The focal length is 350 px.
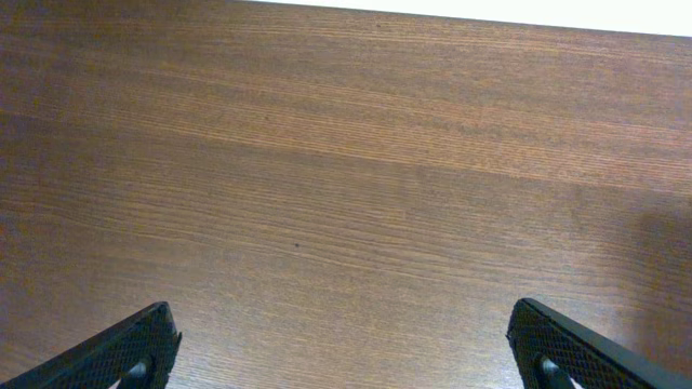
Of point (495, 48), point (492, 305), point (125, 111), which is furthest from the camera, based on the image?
point (125, 111)

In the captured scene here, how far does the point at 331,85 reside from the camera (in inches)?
13.82

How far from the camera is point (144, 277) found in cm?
35.0

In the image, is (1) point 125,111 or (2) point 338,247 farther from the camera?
(1) point 125,111

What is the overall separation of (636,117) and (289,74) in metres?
0.334

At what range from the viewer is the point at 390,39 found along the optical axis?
350 mm

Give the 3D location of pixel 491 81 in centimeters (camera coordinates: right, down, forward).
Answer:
(13.9, -11.0, 33.8)

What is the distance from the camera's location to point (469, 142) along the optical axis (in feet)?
1.097

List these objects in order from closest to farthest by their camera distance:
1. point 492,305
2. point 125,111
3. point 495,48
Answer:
1. point 492,305
2. point 495,48
3. point 125,111

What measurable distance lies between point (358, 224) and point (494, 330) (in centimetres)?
15.7

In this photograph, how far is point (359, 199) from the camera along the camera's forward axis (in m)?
0.338

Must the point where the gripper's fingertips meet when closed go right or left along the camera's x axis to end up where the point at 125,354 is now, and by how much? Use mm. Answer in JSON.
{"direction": "left", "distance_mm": 46}

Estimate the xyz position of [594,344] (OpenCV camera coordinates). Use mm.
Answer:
(48, 29, 67)

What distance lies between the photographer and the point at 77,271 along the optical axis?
0.356 m

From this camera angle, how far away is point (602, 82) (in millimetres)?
329

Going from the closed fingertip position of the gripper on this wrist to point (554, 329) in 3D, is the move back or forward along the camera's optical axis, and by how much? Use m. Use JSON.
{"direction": "back", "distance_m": 0.019}

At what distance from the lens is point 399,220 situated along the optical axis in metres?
0.333

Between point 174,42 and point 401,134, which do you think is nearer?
point 401,134

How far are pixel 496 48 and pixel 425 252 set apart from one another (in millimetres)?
210

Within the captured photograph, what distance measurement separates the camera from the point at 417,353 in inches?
12.65

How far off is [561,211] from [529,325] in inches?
11.02

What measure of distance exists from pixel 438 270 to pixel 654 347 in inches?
7.74

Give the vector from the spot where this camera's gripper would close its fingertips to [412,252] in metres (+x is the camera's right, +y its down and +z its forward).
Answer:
(0.062, 0.020, 0.235)

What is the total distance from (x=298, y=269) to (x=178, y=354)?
0.476 ft

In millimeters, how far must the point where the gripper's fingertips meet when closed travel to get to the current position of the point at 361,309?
245

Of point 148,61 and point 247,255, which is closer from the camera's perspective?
point 247,255

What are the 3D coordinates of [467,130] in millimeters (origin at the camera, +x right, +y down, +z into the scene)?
(115, -62, 336)
